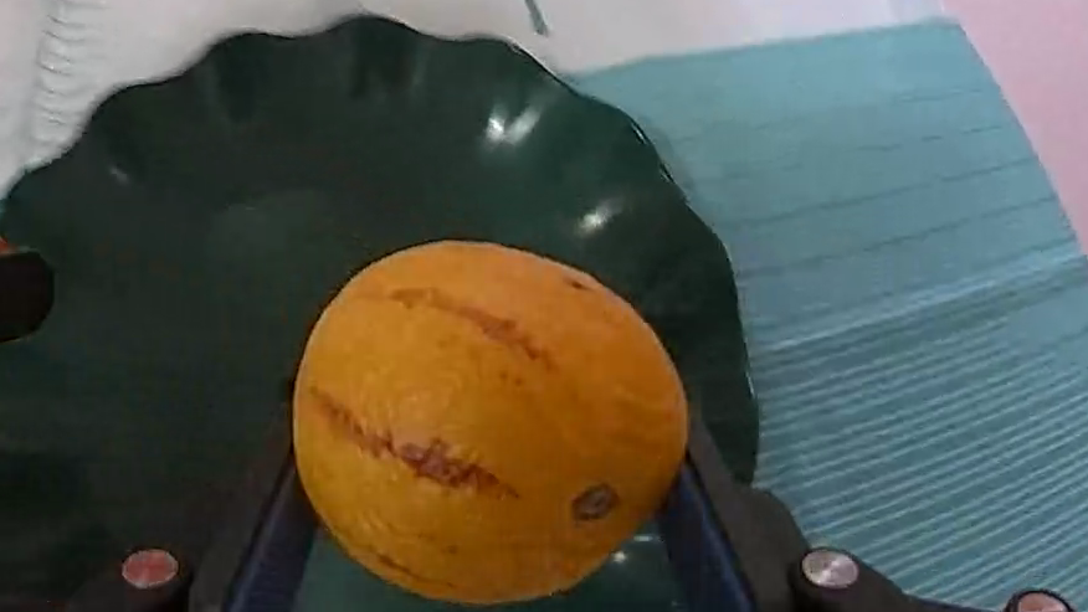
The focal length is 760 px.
From this photo, how wide is the round yellow melon at pixel (487, 414)?
Answer:
around 50 mm
Estimate the true distance between the green plate at pixel (219, 201) and the round yellow melon at pixel (487, 414).
Answer:
around 175 mm
Could you figure out which of the green plate at pixel (219, 201) and the round yellow melon at pixel (487, 414) is farther away?
Answer:
the green plate
